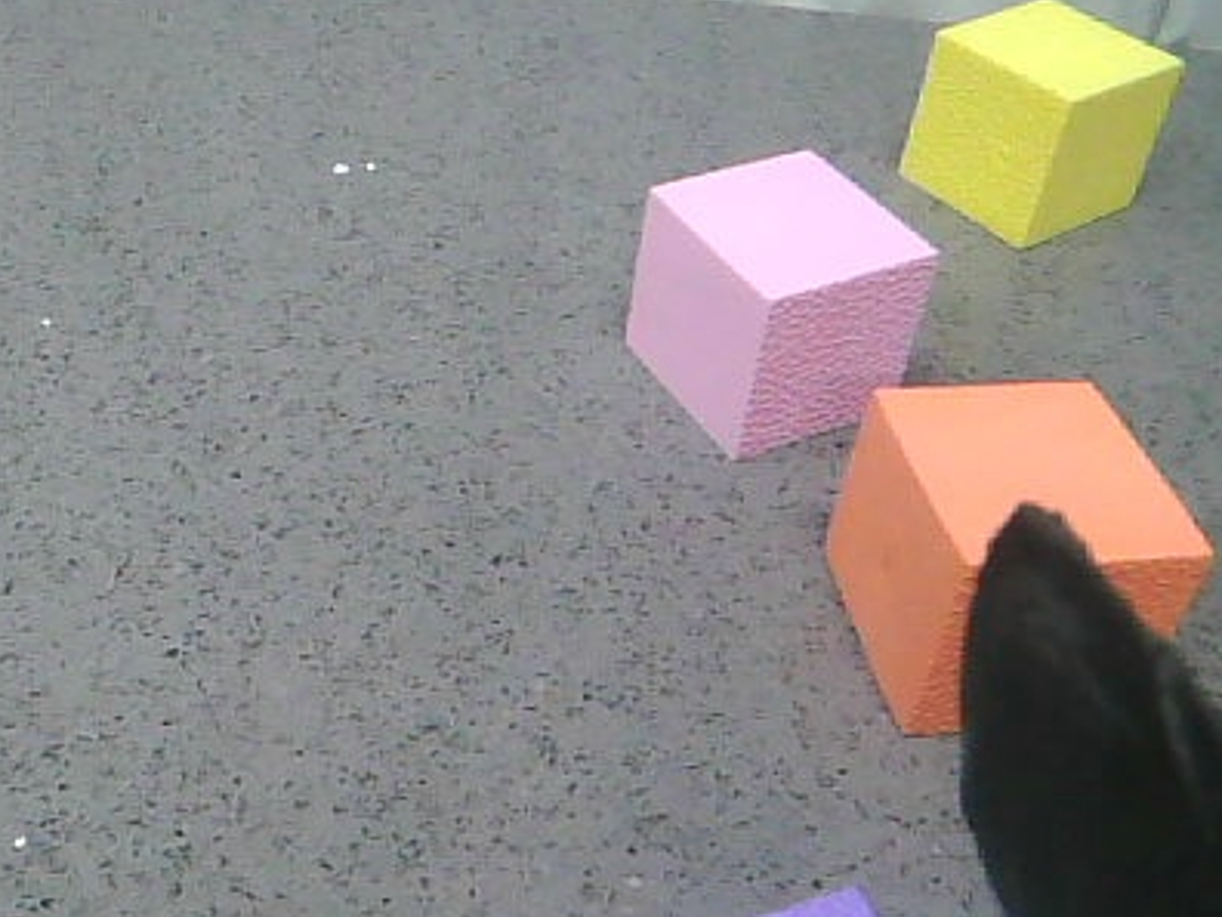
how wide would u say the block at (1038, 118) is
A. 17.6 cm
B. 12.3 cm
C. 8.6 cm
C. 8.6 cm
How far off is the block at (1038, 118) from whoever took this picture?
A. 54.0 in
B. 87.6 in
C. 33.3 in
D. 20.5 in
D. 20.5 in
